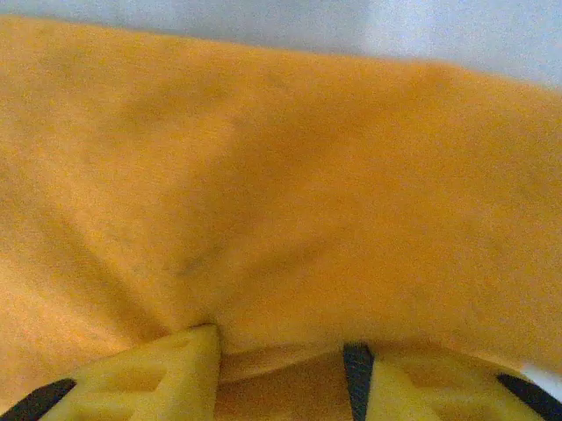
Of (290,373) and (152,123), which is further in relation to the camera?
(290,373)

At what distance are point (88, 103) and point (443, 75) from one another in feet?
0.240

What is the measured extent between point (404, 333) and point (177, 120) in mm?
70

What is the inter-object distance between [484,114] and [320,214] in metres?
0.039

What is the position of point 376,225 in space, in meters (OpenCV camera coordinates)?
(0.023, 0.003, 0.079)

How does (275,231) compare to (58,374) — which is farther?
(58,374)

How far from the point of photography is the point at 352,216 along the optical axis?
0.078 meters

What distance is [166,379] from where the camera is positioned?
64mm

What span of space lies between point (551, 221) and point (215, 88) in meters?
0.078

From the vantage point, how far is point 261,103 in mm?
70

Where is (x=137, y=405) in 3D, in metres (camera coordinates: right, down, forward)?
(-0.023, 0.032, 0.057)

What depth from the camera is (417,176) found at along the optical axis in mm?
74

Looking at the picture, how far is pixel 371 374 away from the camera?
0.227ft

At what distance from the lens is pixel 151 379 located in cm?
7.1

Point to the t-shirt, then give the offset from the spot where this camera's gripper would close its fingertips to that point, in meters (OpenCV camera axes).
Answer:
[290,175], offset (0.001, -0.043, -0.015)

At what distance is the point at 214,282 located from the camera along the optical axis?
8.4 cm

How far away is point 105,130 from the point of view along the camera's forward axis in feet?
0.247
